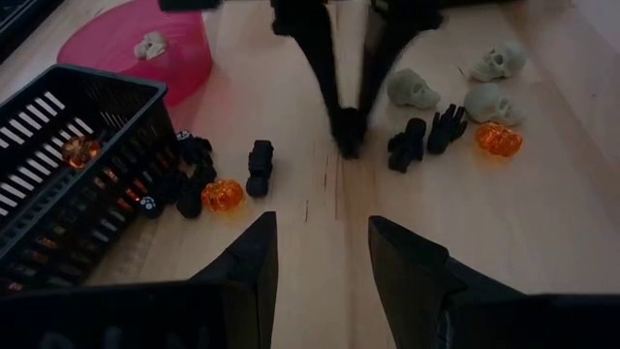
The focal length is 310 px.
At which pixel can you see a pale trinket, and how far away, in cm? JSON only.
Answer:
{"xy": [150, 44], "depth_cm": 27.6}

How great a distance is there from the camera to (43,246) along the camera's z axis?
145mm

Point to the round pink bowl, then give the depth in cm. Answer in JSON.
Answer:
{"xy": [184, 58], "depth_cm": 24.1}

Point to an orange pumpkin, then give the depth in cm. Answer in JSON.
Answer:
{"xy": [497, 139], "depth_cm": 16.9}

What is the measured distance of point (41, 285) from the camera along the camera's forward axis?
152mm

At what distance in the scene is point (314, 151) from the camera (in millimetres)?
199

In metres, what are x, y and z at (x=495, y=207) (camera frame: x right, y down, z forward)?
(0.092, 0.015, 0.157)

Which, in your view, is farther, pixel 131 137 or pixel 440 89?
pixel 440 89

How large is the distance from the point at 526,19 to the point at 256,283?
0.29 metres

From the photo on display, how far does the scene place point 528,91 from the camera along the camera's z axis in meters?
0.20

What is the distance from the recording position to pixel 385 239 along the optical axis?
90 mm

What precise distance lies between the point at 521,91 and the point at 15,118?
1.082 feet

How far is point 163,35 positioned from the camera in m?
0.28

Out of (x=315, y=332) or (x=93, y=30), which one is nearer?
(x=315, y=332)

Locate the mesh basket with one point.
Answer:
[121,179]

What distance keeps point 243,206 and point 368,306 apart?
89 millimetres

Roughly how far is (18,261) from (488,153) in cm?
23.8

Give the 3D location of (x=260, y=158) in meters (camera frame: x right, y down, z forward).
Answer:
(-0.031, -0.011, 0.188)

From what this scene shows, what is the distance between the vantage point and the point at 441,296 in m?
0.06

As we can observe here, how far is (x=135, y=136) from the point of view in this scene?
0.17 metres

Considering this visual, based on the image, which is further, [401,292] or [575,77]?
[575,77]
